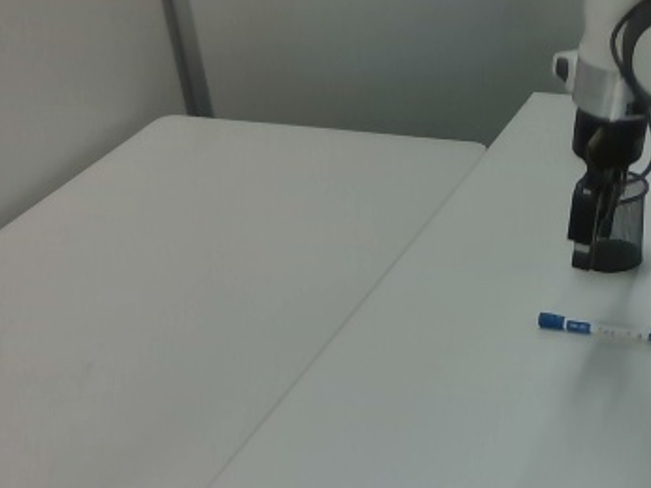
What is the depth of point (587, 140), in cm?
117.1
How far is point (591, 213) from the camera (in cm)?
117.7
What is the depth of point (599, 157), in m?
1.17
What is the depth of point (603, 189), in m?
1.19
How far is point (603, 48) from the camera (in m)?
1.11
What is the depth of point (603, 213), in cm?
120.9
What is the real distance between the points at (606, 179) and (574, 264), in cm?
10.0
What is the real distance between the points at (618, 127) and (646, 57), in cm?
16.0
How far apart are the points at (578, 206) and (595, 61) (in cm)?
14.5
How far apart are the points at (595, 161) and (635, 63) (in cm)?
17.9
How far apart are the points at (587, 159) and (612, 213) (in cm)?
12.1
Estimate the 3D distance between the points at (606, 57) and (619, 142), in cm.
9.0
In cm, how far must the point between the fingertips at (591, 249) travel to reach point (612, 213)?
4.8
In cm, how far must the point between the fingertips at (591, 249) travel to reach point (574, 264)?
4.9
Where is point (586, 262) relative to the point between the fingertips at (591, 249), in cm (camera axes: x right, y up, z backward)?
-1.1, -2.0, 4.5
